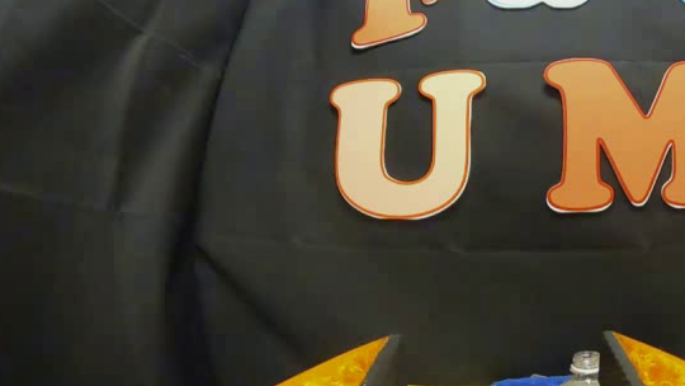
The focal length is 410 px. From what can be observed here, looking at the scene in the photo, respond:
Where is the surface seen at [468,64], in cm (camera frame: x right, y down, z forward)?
(24.1, -29.6, 74.9)

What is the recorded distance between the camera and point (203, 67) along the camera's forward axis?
0.941 meters

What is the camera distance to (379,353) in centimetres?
14.2

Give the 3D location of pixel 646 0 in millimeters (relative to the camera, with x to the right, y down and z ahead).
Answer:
(618, -488, 600)

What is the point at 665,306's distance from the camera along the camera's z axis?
20.47 inches

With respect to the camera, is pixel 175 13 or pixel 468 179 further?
pixel 175 13

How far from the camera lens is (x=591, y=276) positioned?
57.6 cm

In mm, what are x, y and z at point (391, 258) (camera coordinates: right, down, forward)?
(84, 133, 723)

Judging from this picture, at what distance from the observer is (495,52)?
0.730 meters

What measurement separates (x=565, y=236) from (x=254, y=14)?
1.063 m

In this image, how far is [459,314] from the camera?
66.8 centimetres

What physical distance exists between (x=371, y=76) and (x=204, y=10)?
0.537m

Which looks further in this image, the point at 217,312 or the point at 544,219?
the point at 217,312

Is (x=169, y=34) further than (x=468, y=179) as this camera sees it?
Yes

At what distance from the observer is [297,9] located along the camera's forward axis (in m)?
1.033

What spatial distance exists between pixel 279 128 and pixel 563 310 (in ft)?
2.335

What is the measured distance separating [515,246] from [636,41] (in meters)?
0.535

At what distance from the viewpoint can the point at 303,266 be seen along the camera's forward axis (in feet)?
2.598

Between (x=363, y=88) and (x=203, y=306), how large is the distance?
2.047 feet

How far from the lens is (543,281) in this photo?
1.999ft

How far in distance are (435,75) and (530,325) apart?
0.575m
